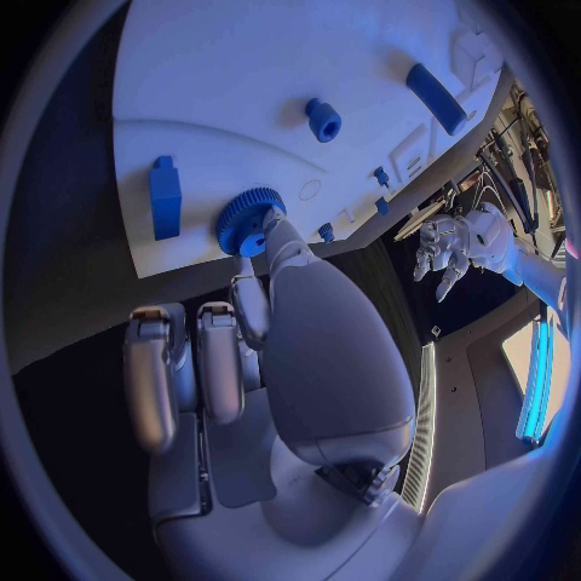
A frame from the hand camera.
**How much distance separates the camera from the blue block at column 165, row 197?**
The camera is 4.8 cm from the blue block at column 165, row 197.

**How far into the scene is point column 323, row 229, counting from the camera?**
The camera is 22.7 cm from point column 323, row 229.

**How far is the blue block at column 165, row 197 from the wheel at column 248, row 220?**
Approximately 7.3 cm.

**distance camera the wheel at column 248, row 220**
The depth is 11.8 cm.

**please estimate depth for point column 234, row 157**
7.6 cm or so.

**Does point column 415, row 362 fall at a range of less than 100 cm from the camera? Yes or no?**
no

